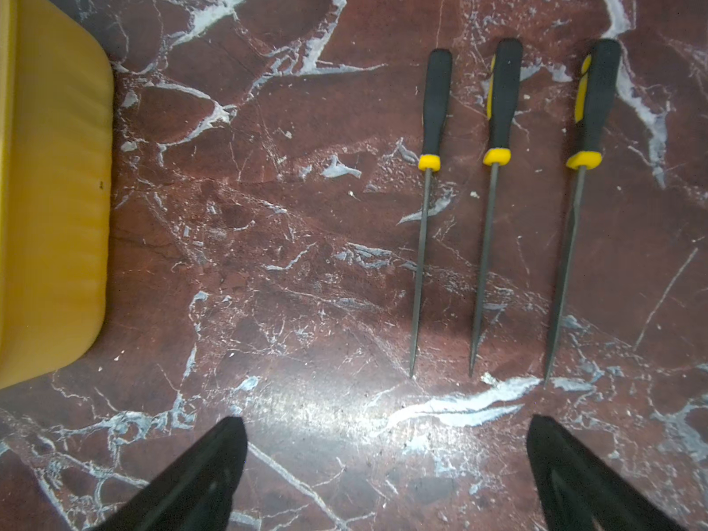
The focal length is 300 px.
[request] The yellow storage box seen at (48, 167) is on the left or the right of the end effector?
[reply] Left.
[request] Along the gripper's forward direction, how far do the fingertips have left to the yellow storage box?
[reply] About 4.3 inches.
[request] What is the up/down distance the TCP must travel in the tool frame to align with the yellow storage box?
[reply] 2.3 inches up.
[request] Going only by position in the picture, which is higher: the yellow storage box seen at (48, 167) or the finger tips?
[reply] The yellow storage box seen at (48, 167).
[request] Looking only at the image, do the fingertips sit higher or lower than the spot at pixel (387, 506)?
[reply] Higher.
